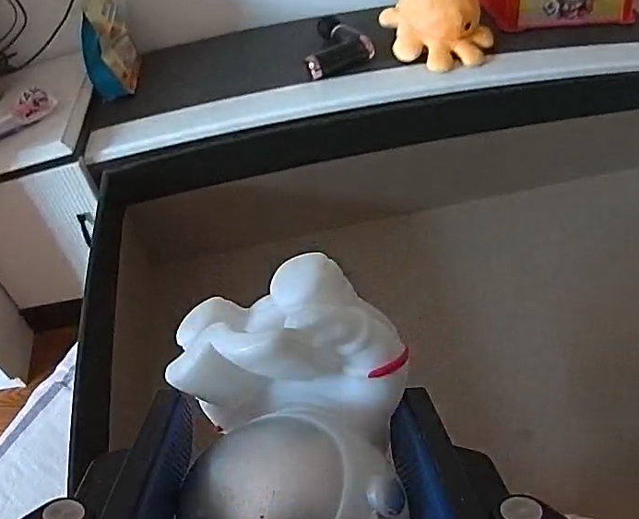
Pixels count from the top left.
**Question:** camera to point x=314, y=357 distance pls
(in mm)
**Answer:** approx. 99 mm

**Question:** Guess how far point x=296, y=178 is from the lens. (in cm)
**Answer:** approx. 21.9 cm

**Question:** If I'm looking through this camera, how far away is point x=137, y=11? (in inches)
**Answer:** approx. 41.8 in

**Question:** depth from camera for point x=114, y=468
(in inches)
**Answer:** approx. 3.3 in

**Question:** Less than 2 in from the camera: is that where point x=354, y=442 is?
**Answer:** no

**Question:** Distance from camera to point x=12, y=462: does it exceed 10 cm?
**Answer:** yes

